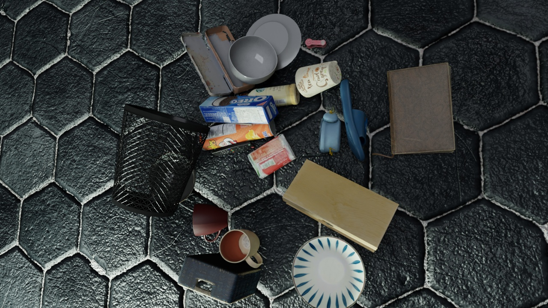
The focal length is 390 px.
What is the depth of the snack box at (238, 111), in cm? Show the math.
Edges: (200, 109), (277, 109)
Real size across the line of sight ~ 21.0 cm
Apparent size = 277 - 200 = 77 px
Distance = focal length * real size / apparent size = 390 * 21.0 / 77 = 106.4 cm
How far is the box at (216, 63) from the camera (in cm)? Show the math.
Edges: (209, 28), (236, 93)
Real size across the line of sight ~ 19.8 cm
Apparent size = sqrt((236 - 209)**2 + (93 - 28)**2) = 70 px
Distance = focal length * real size / apparent size = 390 * 19.8 / 70 = 110.3 cm
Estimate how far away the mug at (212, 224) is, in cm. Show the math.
Edges: (210, 204), (210, 242)
Real size across the line of sight ~ 10.4 cm
Apparent size = 242 - 204 = 38 px
Distance = focal length * real size / apparent size = 390 * 10.4 / 38 = 106.7 cm
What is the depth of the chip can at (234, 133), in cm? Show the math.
Edges: (205, 140), (275, 124)
Real size across the line of sight ~ 19.9 cm
Apparent size = sqrt((275 - 205)**2 + (140 - 124)**2) = 72 px
Distance = focal length * real size / apparent size = 390 * 19.9 / 72 = 107.8 cm
